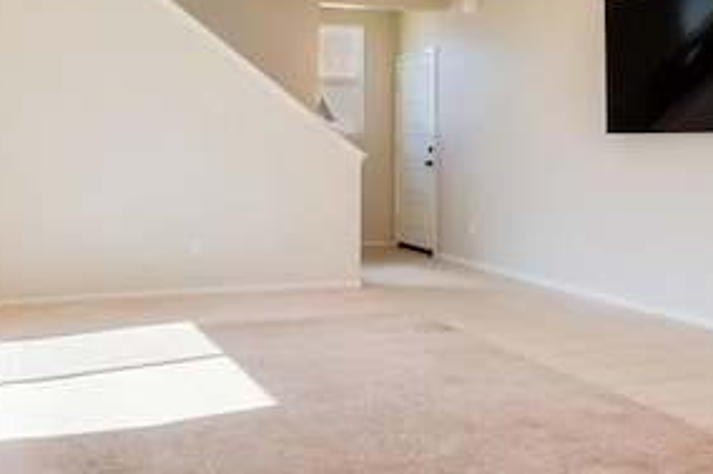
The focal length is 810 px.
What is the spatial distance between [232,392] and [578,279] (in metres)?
3.33

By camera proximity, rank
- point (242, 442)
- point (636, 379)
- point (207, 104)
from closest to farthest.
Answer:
point (242, 442), point (636, 379), point (207, 104)

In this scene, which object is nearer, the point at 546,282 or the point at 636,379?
the point at 636,379

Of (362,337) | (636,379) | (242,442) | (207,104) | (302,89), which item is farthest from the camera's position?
(302,89)

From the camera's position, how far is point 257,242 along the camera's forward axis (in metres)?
6.01

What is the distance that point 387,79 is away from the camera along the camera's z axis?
339 inches

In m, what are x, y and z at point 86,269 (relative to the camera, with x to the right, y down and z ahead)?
(-1.85, 0.22, 5.52)

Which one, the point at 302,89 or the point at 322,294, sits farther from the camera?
the point at 302,89

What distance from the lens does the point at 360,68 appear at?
8552mm

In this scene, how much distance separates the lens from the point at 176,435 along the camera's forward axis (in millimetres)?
3073

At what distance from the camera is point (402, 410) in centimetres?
341

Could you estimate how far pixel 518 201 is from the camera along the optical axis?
22.0 ft

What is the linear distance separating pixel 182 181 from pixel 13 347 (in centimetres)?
184

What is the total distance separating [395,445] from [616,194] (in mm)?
3308

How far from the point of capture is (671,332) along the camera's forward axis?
4.93 metres

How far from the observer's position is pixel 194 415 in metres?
3.29

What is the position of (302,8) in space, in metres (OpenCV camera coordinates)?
(-0.49, -2.08, 7.19)

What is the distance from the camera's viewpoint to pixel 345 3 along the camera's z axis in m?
7.28

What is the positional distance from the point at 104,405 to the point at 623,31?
400 cm

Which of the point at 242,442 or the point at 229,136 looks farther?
the point at 229,136

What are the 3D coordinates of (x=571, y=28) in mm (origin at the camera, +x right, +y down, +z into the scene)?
(1573, -1546, 5973)

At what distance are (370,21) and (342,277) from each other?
3.39 m

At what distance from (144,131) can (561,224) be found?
314 cm
